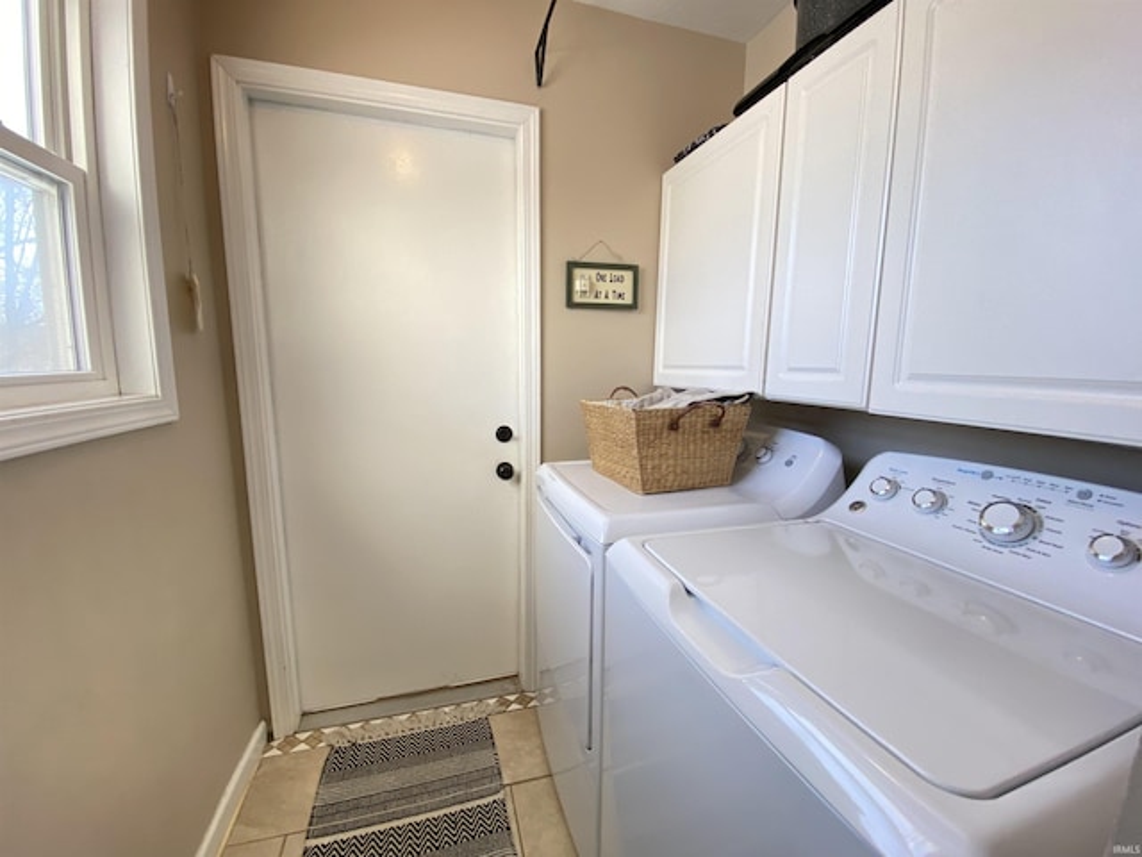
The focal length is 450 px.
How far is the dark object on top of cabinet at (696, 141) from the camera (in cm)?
160.5
